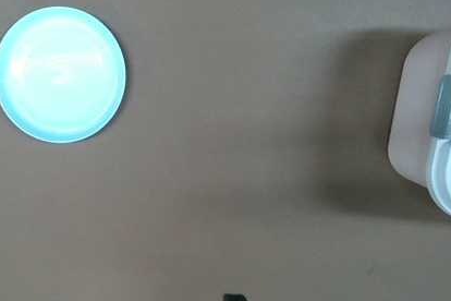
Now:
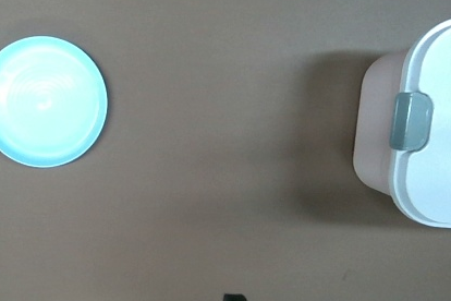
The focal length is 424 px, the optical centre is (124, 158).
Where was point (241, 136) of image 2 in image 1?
[266, 118]
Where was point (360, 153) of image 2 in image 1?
[396, 140]
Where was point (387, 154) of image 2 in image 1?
[426, 142]
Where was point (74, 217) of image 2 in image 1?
[89, 195]
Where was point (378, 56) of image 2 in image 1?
[425, 34]
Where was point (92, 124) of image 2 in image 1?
[109, 100]
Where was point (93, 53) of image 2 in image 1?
[113, 26]
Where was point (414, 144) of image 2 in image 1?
out of view
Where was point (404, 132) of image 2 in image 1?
[448, 119]
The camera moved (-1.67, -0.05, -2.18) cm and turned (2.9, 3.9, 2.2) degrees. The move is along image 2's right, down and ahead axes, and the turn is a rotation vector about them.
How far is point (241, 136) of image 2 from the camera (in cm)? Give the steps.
In image 1: (266, 118)
Lens distortion: small
Corrected for the turn = (266, 118) rotated by (-2.9, -3.9, -2.2) degrees = (233, 135)
Parallax in x = 233 - 241 = -8 px, too small to triangulate
Estimated depth ~ 62.4 cm
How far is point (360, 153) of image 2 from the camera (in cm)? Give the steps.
In image 1: (396, 140)
Lens distortion: small
Corrected for the turn = (396, 140) rotated by (-2.9, -3.9, -2.2) degrees = (356, 152)
Parallax in x = 356 - 360 = -4 px, too small to triangulate
Estimated depth ~ 59.6 cm
